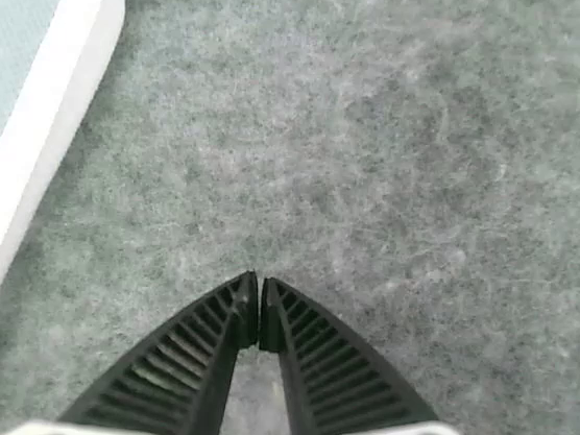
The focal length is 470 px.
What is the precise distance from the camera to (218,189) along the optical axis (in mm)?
142

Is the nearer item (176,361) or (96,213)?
(176,361)

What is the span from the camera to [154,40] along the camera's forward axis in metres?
0.149

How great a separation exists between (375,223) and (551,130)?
0.183ft

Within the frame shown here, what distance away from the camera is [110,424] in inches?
3.16

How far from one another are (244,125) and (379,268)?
0.058 metres

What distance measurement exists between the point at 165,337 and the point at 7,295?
7.2 centimetres

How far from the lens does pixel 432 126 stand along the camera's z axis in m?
0.136

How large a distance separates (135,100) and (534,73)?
119mm

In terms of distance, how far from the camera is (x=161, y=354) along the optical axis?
100 mm

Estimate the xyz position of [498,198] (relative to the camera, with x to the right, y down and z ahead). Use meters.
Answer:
(0.059, -0.005, 0.133)

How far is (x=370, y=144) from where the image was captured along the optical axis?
13.8 centimetres

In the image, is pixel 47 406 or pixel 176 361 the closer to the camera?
pixel 176 361

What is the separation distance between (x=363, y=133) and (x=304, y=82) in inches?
0.93

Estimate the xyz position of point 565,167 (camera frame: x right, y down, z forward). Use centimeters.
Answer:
(7.7, -1.4, 13.1)

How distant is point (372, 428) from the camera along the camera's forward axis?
81mm

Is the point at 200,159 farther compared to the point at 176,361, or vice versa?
the point at 200,159

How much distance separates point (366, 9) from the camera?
14.1 cm

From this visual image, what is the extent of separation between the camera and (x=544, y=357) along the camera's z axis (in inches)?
5.03

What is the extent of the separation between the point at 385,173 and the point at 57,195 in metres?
0.101

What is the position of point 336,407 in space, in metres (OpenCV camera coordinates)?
(0.008, 0.034, 0.086)
